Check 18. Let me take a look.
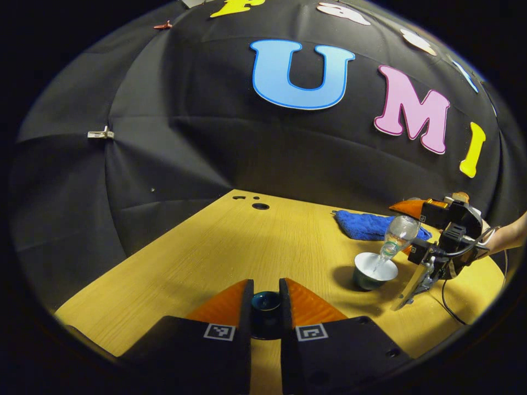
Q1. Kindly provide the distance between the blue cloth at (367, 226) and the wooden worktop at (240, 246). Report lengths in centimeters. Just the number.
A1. 35.7

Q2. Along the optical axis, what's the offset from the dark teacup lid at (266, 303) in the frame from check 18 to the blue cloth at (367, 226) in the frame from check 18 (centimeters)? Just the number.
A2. 34.7

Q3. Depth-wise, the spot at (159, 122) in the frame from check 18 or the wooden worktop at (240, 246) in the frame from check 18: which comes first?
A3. wooden worktop at (240, 246) in the frame from check 18

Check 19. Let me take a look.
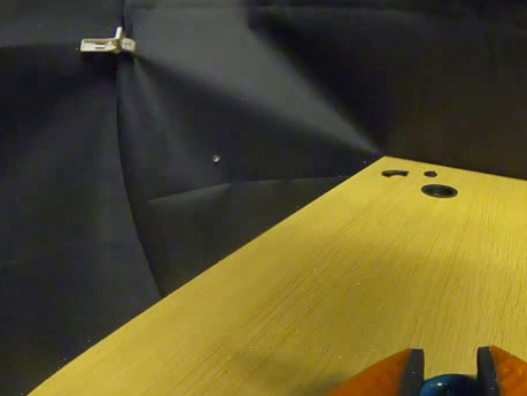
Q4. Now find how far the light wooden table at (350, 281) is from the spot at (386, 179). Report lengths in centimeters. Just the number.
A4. 34.6

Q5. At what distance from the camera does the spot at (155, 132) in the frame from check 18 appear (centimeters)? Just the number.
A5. 52.8

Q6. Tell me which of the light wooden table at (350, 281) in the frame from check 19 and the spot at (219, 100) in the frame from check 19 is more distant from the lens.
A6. spot at (219, 100) in the frame from check 19

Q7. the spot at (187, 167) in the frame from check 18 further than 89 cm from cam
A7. No

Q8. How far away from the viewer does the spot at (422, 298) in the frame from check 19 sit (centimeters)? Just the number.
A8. 28.4

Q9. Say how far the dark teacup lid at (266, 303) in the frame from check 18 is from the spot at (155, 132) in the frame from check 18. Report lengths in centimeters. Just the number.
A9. 68.6

